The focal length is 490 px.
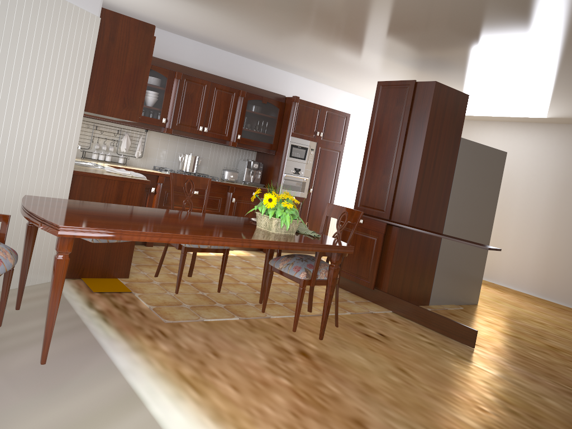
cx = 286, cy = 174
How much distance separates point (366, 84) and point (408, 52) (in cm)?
198

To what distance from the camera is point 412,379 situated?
9.89 ft

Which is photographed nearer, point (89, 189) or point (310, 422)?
point (310, 422)

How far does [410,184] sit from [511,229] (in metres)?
3.44

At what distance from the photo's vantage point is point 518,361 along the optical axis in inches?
149

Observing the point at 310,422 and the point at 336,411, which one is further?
the point at 336,411

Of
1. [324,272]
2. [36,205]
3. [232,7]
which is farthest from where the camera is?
[232,7]

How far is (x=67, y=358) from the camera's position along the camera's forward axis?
2450 mm

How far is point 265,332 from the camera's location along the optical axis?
3.37 meters

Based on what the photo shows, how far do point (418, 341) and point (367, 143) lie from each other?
85.2 inches

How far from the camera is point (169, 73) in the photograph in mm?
5425

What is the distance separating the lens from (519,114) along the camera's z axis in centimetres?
689

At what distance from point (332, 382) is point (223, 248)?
1.11 metres

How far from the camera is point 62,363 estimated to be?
7.82 feet

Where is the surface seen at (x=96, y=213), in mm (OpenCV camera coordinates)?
(-870, 175, 2272)

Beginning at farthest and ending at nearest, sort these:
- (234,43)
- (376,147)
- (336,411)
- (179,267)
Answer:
(234,43)
(376,147)
(179,267)
(336,411)

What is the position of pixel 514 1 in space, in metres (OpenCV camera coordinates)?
(1.48, -1.12, 3.19)

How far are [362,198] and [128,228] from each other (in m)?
3.47

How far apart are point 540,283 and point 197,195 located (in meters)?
4.91

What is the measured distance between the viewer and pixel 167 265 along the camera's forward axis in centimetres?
471

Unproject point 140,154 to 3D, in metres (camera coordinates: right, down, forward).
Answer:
(-1.69, -0.24, 5.74)

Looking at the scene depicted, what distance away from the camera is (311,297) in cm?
329

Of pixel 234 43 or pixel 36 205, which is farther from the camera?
pixel 234 43
